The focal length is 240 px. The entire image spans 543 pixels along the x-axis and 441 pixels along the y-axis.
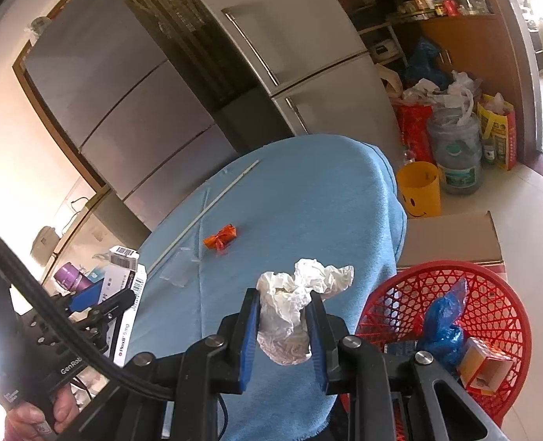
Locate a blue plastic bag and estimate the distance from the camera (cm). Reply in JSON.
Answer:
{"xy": [442, 324], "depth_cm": 20.1}

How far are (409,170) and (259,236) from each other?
825mm

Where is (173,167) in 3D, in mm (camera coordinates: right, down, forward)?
(-422, -230, 955)

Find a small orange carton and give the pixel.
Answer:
[483,367]

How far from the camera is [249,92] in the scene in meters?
1.456

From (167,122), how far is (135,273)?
2.748 ft

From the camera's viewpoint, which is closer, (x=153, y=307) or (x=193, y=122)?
(x=153, y=307)

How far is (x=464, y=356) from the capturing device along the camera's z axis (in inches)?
7.54

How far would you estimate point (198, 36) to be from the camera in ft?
3.978

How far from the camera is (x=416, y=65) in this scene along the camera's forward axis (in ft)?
3.403

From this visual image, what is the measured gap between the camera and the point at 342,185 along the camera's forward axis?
411 millimetres

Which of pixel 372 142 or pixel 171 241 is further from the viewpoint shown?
pixel 372 142

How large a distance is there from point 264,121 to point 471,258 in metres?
1.516

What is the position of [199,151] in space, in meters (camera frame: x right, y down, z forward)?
(-0.302, -0.292, 0.944)

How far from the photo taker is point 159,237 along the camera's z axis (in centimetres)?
78.2

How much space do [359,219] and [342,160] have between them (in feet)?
0.625

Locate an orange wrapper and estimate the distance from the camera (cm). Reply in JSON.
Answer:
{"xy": [221, 237], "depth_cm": 47.2}

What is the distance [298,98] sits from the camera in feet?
2.973

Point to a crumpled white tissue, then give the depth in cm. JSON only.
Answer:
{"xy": [295, 309], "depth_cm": 11.3}

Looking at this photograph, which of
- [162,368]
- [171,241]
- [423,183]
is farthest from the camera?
[423,183]

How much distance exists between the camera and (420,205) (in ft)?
2.779
